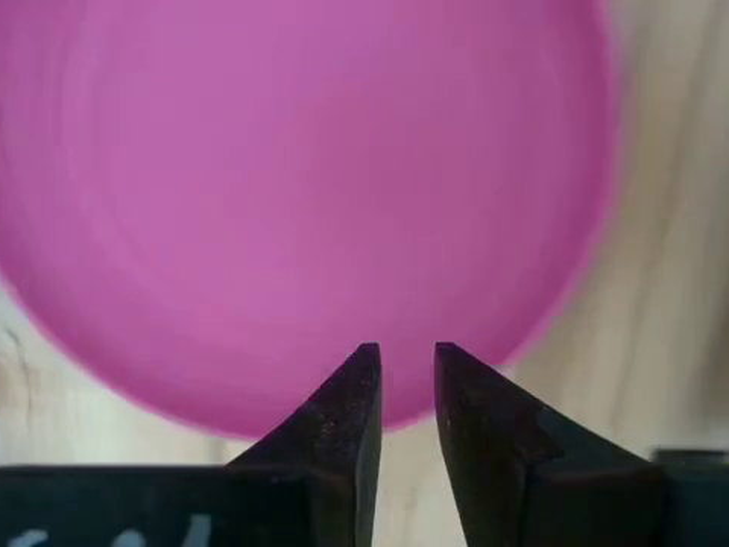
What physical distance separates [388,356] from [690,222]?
121mm

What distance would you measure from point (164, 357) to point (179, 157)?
0.069 m

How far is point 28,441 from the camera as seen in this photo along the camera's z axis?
0.196m

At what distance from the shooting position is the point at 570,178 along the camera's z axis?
0.171 meters

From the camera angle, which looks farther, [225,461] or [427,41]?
[225,461]

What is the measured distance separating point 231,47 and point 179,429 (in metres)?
0.143

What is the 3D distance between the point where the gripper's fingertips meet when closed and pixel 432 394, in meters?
0.071

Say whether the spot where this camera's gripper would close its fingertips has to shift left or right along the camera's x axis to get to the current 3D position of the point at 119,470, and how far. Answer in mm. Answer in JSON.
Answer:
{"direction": "left", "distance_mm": 29}

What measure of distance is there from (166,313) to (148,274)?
1.6 cm

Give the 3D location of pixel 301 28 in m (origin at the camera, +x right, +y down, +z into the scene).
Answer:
(-0.019, -0.075, 0.151)

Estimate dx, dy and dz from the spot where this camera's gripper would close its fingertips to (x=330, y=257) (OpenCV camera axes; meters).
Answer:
(-0.023, -0.025, 0.068)

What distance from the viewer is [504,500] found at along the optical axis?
66 mm

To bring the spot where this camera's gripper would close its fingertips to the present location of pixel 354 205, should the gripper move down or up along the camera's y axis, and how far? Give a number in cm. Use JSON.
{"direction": "up", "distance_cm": 4.2}

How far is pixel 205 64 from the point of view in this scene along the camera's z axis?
15.4 cm

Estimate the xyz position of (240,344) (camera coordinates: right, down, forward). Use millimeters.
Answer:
(-47, 27, 186)

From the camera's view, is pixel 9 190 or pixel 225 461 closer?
pixel 9 190

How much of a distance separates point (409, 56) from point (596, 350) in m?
0.132

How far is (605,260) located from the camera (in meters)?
0.182

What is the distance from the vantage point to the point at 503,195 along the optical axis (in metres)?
0.172

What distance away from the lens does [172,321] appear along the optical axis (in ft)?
0.594

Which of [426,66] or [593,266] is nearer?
[426,66]

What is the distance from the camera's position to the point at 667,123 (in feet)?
0.544

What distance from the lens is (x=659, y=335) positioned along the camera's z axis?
193 millimetres

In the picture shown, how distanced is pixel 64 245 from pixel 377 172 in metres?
0.107

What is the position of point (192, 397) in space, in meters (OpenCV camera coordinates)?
(-0.059, 0.043, 0.170)
